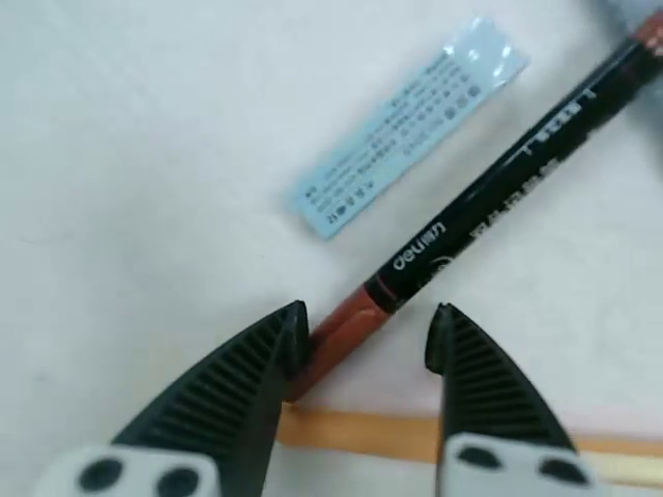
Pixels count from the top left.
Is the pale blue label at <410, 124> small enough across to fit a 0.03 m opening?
yes
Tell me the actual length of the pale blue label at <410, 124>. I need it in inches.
2.7 in or so.
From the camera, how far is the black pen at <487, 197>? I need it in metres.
That's 0.102 m.
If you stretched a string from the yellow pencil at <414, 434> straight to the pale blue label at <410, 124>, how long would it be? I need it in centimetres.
It comes to 8.9 cm.
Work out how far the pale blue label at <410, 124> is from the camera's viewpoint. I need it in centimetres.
Looks like 12.4 cm.
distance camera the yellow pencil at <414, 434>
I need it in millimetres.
Close to 138 mm.
